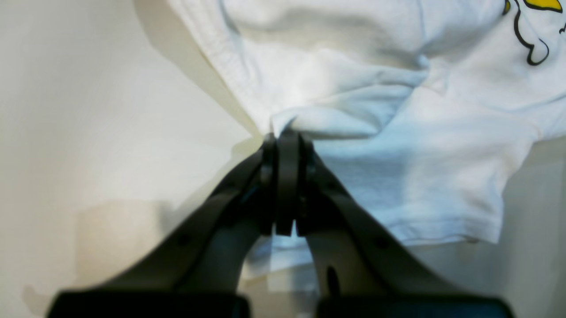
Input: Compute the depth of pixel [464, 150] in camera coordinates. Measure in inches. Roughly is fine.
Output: 6 in or so.
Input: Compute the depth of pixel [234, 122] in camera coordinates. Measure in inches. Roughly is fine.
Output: 5 in or so.
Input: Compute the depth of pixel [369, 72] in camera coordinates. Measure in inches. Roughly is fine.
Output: 5 in or so.
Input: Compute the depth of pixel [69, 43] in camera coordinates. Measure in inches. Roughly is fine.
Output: 5 in or so.
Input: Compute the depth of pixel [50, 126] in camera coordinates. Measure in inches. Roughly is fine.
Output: 5 in or so.
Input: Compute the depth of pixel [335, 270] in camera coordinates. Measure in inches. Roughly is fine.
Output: 3 in or so.
